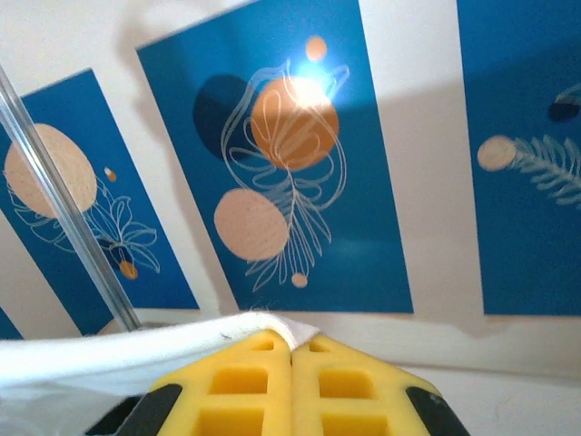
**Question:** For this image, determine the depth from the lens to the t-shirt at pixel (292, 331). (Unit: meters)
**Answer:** Roughly 0.086 m.

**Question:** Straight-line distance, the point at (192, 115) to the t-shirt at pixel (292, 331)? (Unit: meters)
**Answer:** Roughly 0.664 m.

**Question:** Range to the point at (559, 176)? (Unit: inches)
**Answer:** Roughly 20.1 in.

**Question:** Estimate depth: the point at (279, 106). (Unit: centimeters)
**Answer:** Roughly 61.4 cm.

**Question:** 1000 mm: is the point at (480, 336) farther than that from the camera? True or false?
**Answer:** False.

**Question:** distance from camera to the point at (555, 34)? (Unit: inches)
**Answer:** Roughly 17.5 in.

